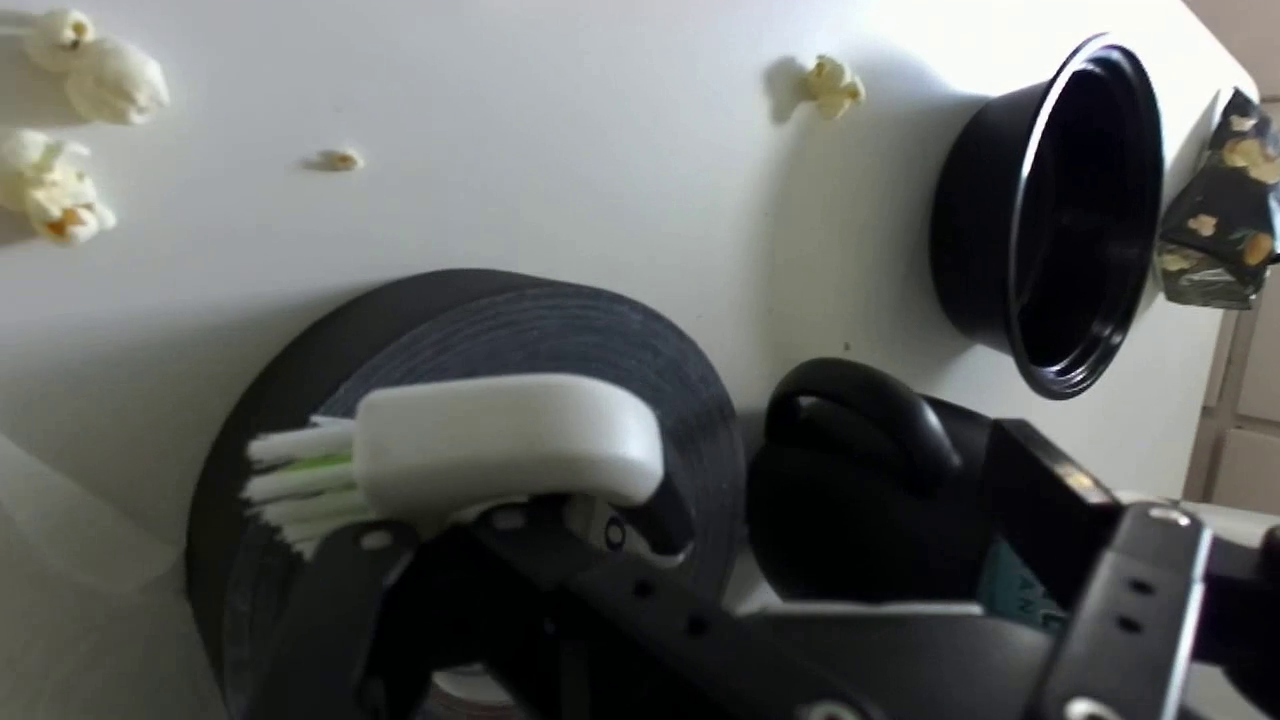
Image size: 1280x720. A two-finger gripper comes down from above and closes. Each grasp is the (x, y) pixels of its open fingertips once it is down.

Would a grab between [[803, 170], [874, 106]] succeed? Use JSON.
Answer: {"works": false, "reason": "misses"}

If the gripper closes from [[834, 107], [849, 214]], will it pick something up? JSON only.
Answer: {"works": false, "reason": "finger_hits_object"}

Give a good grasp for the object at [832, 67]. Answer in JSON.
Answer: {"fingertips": [[787, 121], [863, 60]]}

